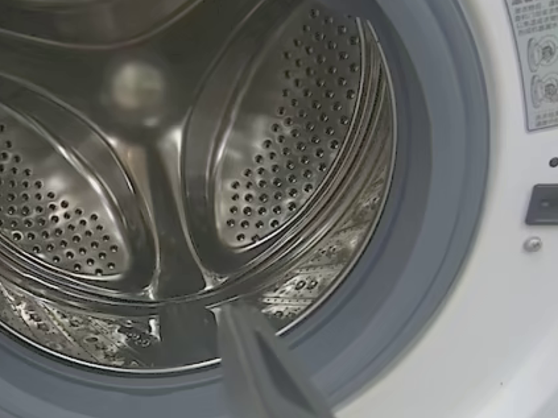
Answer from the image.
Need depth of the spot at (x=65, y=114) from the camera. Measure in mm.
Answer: Roughly 681 mm from the viewpoint.
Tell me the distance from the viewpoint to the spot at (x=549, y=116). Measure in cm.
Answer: Close to 36.6 cm.
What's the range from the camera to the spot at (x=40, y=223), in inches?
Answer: Roughly 28.7 in.
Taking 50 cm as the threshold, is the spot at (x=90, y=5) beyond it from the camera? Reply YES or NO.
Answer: YES
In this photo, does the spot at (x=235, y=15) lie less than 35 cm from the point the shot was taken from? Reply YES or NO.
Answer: NO
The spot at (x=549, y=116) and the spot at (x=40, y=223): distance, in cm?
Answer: Straight line: 54.7 cm.
